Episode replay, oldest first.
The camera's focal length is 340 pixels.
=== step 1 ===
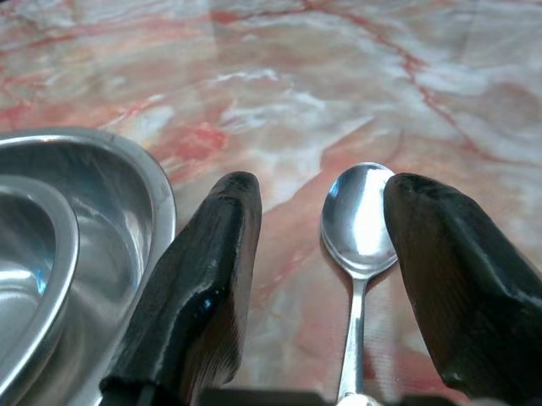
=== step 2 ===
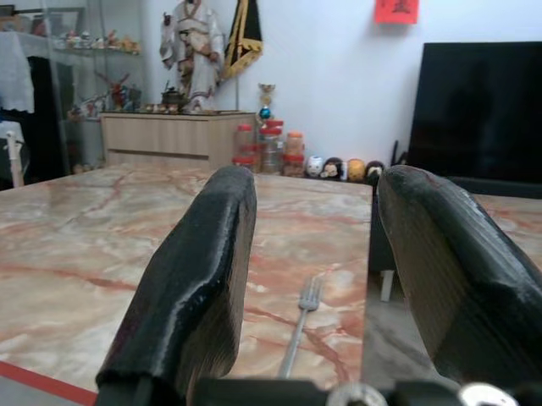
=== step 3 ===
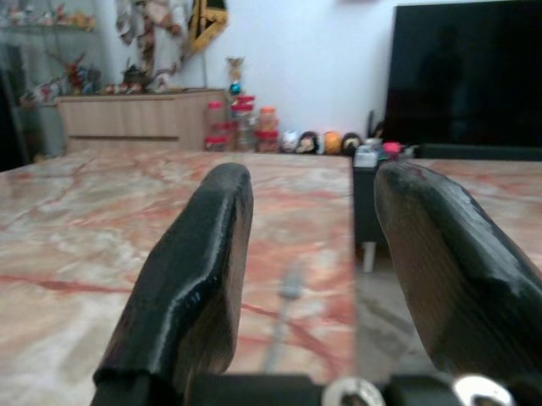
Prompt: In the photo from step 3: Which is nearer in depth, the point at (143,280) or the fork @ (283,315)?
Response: the point at (143,280)

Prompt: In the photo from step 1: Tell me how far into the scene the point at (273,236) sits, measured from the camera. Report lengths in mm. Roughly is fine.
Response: 148 millimetres

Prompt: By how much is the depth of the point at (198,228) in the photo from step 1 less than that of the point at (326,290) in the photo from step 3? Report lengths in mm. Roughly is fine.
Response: 277 millimetres

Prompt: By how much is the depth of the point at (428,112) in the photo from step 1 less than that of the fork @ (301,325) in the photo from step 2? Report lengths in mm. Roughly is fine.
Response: 124 millimetres

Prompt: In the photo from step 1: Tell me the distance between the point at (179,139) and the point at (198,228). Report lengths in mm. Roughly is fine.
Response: 161 millimetres

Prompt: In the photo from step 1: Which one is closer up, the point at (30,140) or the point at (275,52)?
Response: the point at (30,140)

